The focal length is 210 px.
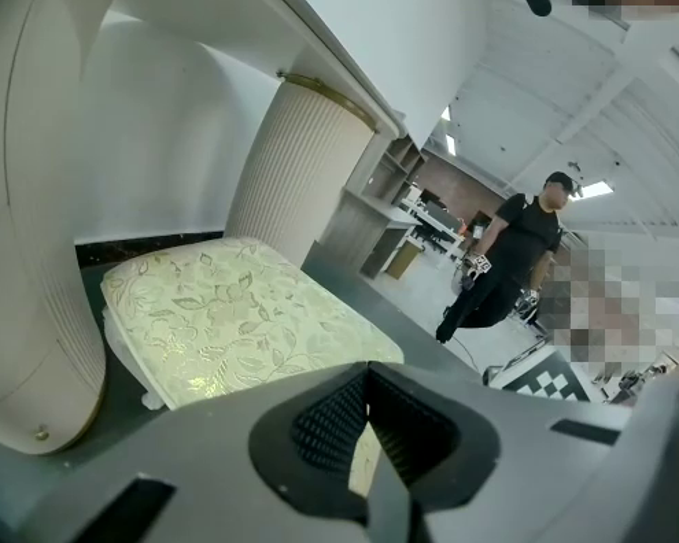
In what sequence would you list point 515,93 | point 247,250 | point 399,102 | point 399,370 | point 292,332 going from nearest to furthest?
1. point 399,370
2. point 292,332
3. point 247,250
4. point 399,102
5. point 515,93

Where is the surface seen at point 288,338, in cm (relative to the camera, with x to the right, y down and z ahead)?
(-5.6, 7.3, 22.3)

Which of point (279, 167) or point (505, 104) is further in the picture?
point (505, 104)

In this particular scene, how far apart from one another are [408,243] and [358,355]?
2114 mm

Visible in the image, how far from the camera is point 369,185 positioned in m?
1.522

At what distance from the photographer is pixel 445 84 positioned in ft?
4.135

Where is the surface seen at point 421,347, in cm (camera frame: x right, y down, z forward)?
(44.4, 42.5, 105.2)

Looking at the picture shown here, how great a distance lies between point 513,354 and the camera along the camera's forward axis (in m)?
2.186

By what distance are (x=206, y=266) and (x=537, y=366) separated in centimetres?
35.9

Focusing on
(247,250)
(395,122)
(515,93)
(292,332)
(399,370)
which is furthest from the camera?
(515,93)

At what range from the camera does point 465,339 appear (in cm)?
195.9

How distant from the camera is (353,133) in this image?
451 millimetres

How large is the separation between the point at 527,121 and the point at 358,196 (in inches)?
114.36

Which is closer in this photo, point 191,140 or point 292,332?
point 292,332

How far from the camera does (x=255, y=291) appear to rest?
10.10 inches

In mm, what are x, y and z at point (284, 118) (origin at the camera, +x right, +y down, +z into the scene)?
(-134, -345, 407)

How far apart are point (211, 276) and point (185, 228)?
0.703m

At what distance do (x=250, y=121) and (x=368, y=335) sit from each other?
0.842m

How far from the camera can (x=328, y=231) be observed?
150.2 cm

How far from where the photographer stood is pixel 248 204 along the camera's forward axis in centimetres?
51.1

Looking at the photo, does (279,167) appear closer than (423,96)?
Yes

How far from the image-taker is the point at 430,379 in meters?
0.077

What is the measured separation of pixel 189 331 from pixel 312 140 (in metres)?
0.442
